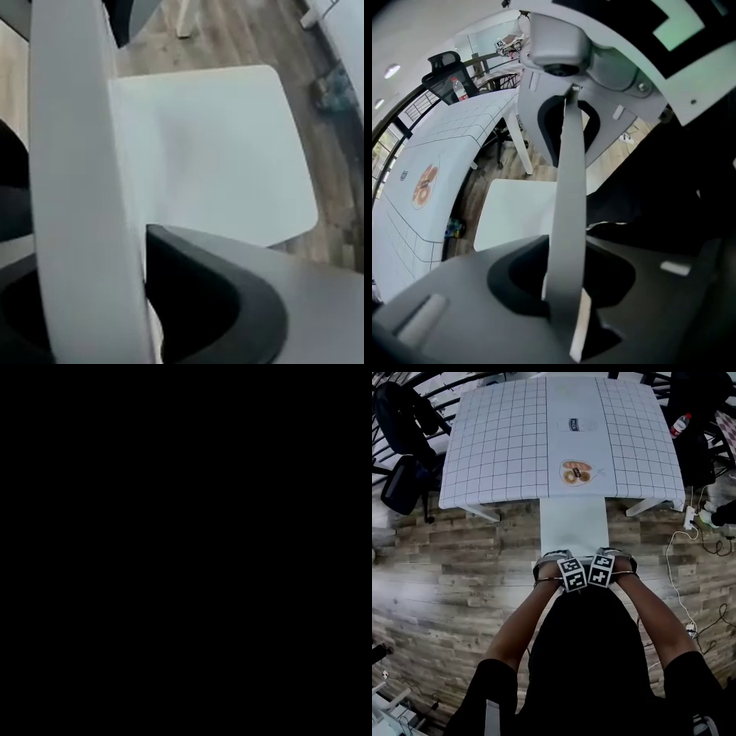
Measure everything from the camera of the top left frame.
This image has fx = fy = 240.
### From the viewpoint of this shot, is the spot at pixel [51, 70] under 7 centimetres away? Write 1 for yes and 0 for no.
1

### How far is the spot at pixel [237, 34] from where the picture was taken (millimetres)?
980 millimetres.

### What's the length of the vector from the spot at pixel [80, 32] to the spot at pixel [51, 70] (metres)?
0.016 metres.

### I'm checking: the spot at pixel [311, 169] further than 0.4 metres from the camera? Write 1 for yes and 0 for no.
1

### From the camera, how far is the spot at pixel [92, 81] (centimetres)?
5.6 centimetres.

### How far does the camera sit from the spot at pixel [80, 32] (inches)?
2.2 inches.

